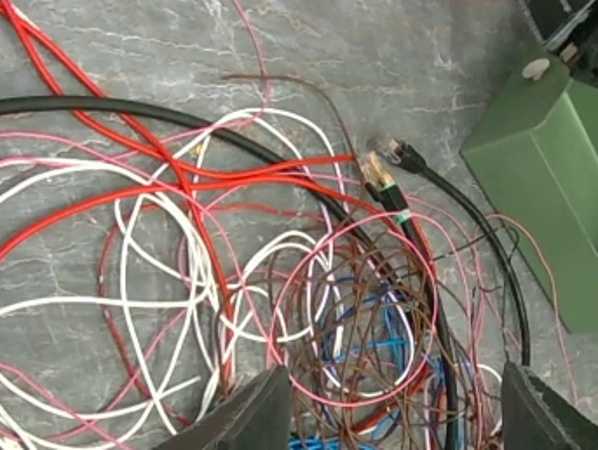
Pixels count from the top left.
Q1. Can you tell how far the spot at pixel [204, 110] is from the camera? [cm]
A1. Close to 34.8 cm.

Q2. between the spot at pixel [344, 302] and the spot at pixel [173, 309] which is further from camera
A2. The farther one is the spot at pixel [344, 302].

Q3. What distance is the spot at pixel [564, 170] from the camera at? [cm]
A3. It's roughly 57.4 cm from the lens.

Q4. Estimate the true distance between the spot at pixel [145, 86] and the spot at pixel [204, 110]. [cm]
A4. Straight line: 3.0 cm.

